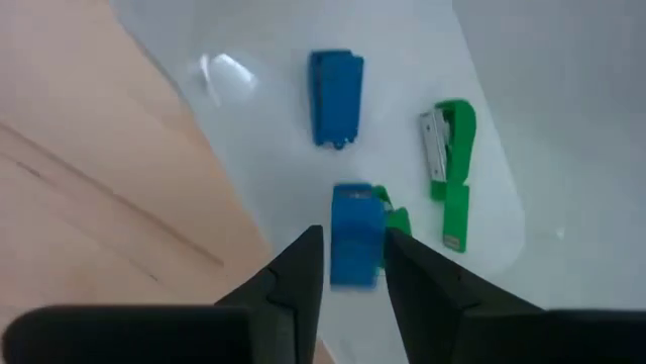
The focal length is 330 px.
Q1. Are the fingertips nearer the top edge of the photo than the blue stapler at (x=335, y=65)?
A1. no

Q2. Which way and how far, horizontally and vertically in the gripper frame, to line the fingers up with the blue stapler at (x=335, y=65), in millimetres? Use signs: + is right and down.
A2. -6, -53

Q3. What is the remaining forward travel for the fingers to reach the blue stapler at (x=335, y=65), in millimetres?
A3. 41

